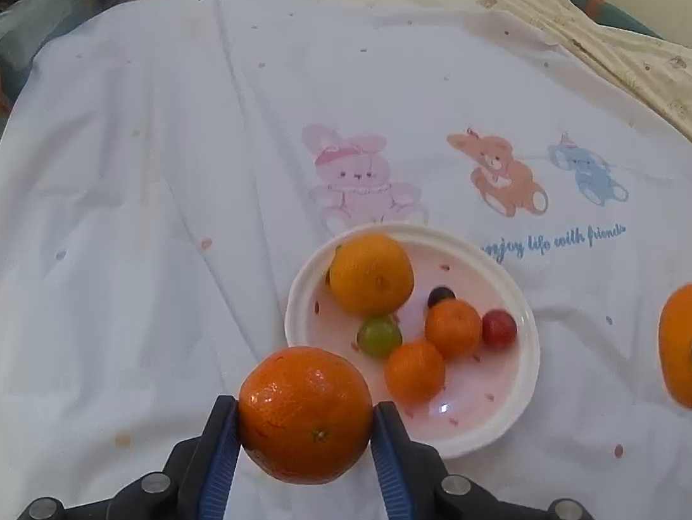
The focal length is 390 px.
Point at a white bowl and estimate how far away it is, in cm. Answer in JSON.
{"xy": [476, 399], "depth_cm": 26.4}
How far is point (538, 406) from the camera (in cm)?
25.7
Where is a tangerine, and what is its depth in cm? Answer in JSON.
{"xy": [306, 416], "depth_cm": 10.3}
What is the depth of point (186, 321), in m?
0.270
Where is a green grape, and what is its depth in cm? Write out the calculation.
Location: (378, 337)
Edges: (362, 353), (395, 320)
Size in pixels = √((395 − 362)² + (353 − 320)²) = 47 px
Real size ≈ 3.3 cm
Depth = focal length × real size ÷ size in pixels = 390 × 3.3 ÷ 47 = 27.4 cm
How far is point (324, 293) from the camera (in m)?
0.297
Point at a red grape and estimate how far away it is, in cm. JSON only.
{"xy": [500, 328], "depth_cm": 27.0}
